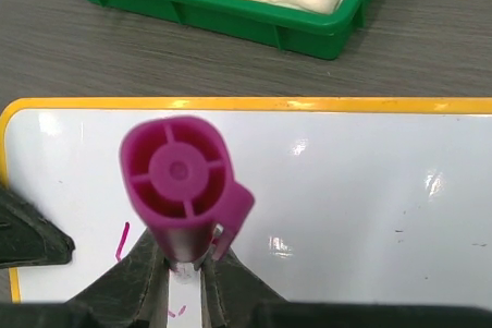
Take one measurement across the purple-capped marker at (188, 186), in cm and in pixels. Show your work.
Physical size: about 1.4 cm
Edge pixels: (138, 213), (231, 164)
Size in pixels = sqrt((231 - 138)^2 + (213 - 164)^2) = 105 px
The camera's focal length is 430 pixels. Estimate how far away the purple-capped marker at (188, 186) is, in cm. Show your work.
Distance = focal length * physical size / size in pixels = 430 * 1.4 / 105 = 5.7 cm
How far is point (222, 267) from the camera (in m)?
0.101
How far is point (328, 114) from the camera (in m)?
0.163
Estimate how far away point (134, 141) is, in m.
0.055
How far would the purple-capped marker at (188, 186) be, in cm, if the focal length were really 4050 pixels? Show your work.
Distance = focal length * physical size / size in pixels = 4050 * 1.4 / 105 = 54.0 cm
